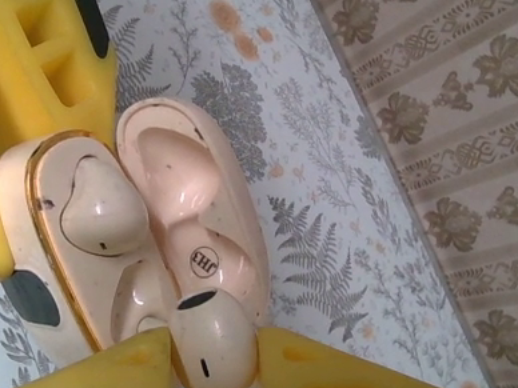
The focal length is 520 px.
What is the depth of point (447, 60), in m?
0.59
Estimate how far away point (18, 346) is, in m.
0.35
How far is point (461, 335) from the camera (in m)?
0.60
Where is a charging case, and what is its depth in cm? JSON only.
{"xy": [79, 300], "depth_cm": 9.1}
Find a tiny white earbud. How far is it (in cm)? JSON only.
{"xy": [103, 218], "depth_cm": 9.0}
